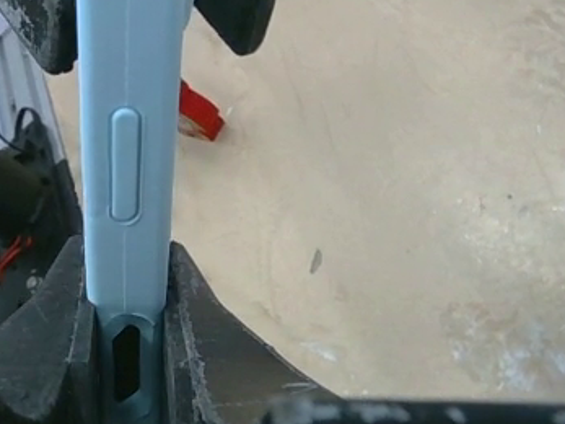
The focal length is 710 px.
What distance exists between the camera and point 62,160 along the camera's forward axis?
579 mm

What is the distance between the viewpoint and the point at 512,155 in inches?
14.65

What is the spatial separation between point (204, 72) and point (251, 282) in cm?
19.0

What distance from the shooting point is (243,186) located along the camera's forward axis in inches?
18.10

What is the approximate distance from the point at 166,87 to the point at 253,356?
0.034 m

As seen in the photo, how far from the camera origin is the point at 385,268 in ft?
1.251

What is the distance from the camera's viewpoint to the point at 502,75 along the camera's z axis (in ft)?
1.298

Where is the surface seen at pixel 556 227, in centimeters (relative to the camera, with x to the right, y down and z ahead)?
(11.9, 0.6, 34.6)

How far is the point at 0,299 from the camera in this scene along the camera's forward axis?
52.6 cm

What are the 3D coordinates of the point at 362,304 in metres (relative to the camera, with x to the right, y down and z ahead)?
(0.038, 0.046, 0.379)

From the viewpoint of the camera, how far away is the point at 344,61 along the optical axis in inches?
18.19

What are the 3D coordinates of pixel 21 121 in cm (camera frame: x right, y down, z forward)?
(-24.0, -8.3, 62.1)

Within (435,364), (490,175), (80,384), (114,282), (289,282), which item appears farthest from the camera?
(289,282)

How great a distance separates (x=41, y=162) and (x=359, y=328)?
33.6 centimetres

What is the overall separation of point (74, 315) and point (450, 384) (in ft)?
0.882

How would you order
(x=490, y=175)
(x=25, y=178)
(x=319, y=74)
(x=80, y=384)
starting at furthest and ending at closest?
(x=25, y=178), (x=319, y=74), (x=490, y=175), (x=80, y=384)

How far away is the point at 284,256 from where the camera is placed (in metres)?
0.418

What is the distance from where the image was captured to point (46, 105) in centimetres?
63.8

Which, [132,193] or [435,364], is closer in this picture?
[132,193]

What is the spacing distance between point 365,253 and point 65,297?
29.7cm

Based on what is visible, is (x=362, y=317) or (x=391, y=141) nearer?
(x=362, y=317)

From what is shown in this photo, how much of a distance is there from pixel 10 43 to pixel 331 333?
547 mm

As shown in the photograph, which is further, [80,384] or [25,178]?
[25,178]
